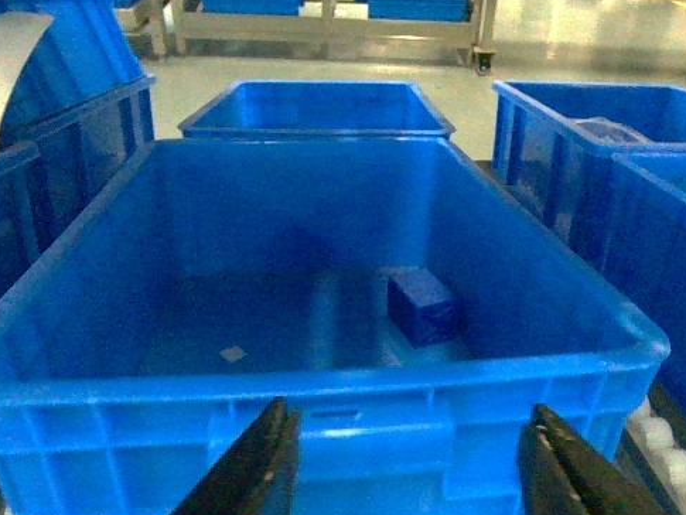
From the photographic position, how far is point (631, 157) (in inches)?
23.38

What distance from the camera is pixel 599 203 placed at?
0.624 m

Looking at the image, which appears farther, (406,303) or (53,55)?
(53,55)

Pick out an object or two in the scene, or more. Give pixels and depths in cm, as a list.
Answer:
- small pale scrap (232,354): 53.6 cm

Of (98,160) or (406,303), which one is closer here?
(406,303)

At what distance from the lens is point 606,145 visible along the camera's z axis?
0.609 m

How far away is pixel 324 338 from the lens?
556 mm

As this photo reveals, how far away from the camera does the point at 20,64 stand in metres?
0.550

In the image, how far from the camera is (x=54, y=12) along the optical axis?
753 millimetres

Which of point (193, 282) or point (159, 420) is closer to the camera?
point (159, 420)

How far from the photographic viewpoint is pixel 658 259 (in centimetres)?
49.9

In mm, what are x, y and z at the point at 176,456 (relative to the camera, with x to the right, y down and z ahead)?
(-72, 86, 247)

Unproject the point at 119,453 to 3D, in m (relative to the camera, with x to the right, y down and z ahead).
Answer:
(-0.095, 0.084, 0.245)

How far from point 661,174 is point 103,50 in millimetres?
770

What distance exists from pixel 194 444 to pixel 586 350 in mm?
214

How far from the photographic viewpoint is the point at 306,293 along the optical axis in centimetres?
63.4

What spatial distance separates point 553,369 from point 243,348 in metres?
0.356

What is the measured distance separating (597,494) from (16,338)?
0.922ft
